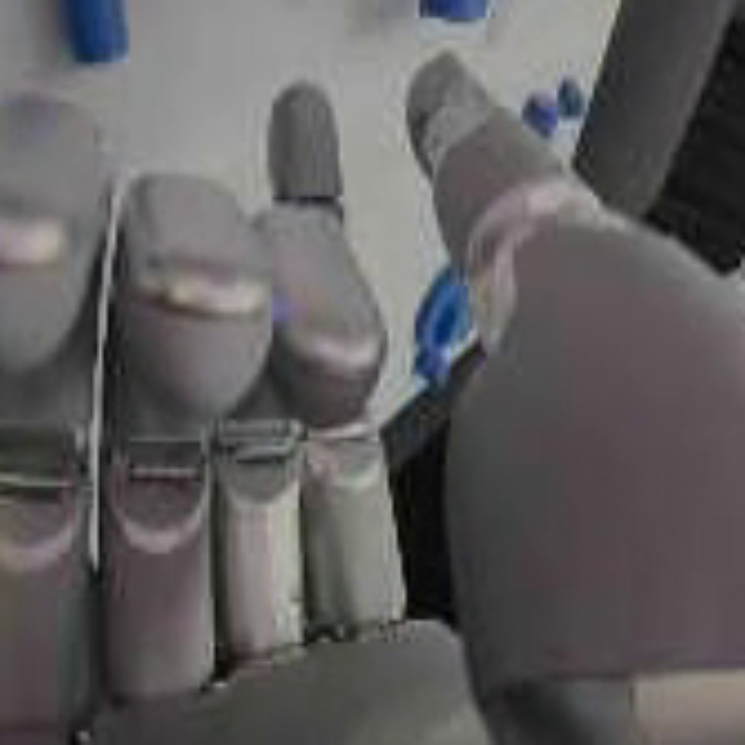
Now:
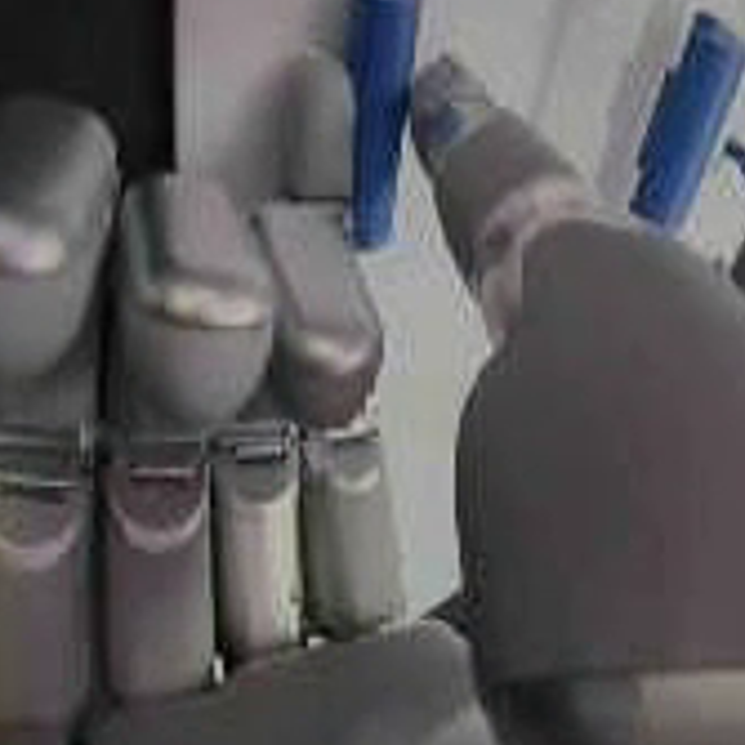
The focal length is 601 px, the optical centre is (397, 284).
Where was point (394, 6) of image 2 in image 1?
out of view
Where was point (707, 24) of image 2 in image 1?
out of view
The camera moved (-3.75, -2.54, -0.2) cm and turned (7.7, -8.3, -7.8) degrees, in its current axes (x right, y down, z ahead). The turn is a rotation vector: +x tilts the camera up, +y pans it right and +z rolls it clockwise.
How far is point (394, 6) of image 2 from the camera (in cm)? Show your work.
Same point in image 1: out of view, so can't triangulate
Estimated depth: about 11.5 cm
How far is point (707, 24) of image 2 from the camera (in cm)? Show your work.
Same point in image 1: out of view, so can't triangulate
Estimated depth: about 17.9 cm
